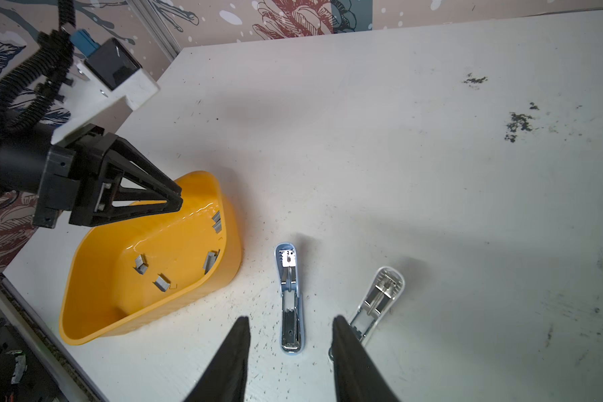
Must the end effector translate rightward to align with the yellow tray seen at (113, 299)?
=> No.
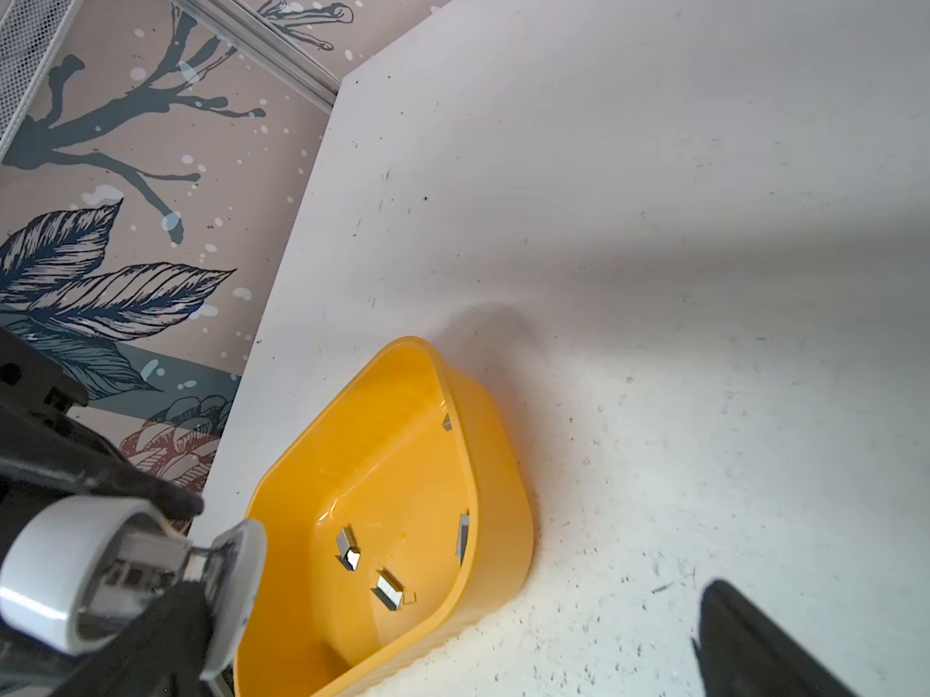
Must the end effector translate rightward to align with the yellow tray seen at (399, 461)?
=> No.
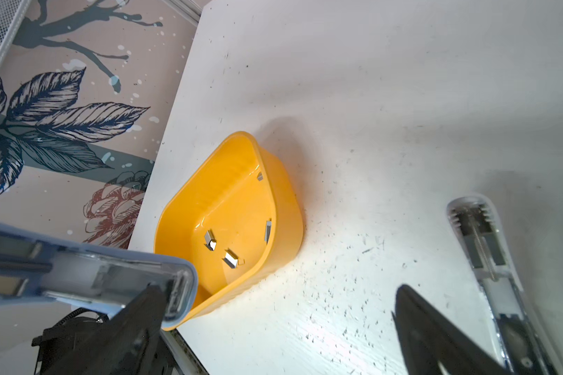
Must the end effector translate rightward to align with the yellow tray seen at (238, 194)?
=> No.
